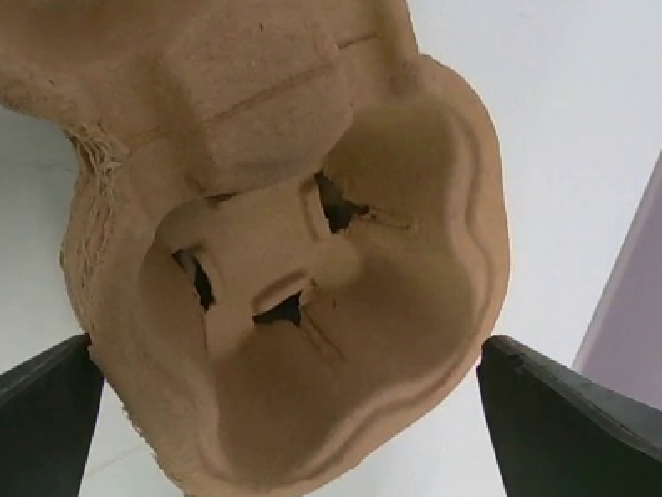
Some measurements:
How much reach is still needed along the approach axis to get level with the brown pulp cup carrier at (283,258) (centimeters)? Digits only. 3.5
